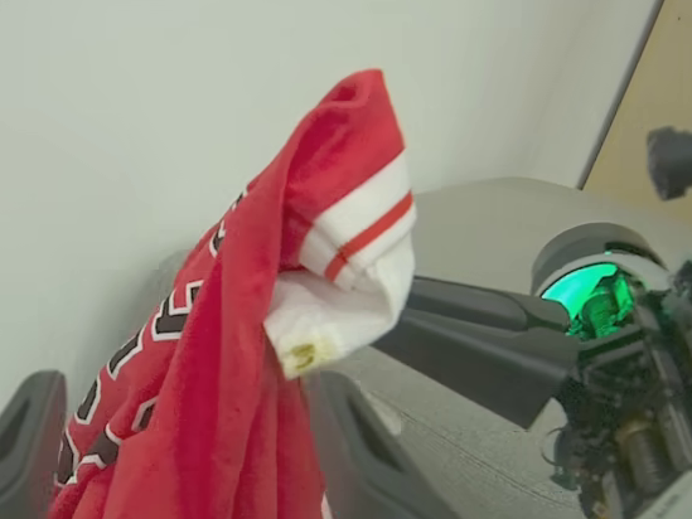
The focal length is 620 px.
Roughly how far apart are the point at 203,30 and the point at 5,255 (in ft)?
1.062

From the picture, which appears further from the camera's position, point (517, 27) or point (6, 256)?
point (517, 27)

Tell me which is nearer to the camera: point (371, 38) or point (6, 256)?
point (6, 256)

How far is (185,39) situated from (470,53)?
62.2 centimetres

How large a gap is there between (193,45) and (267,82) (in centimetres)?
13.4

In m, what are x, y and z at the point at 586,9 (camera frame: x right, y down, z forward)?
(0.485, -0.516, 1.454)

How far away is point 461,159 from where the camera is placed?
4.289 ft

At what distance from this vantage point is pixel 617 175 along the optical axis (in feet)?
5.963

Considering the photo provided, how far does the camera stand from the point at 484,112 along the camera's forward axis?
1295 millimetres

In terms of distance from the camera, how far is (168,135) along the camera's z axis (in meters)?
0.695

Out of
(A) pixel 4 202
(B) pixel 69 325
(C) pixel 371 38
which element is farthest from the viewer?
(C) pixel 371 38

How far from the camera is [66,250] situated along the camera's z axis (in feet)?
2.111

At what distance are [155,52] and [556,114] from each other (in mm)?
1161

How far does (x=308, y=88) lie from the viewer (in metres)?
0.850

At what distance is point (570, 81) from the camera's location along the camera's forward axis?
1550 millimetres

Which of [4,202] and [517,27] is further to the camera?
[517,27]

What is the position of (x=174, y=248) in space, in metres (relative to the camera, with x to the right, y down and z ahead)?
(-0.217, -0.014, 0.772)

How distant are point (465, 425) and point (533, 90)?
3.481ft

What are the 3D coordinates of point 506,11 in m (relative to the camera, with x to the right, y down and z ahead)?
(0.268, -0.427, 1.189)

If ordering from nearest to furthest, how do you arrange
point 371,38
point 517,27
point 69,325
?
point 69,325 → point 371,38 → point 517,27

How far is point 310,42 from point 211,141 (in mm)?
188

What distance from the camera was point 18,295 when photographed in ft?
2.021

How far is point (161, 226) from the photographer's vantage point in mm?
743
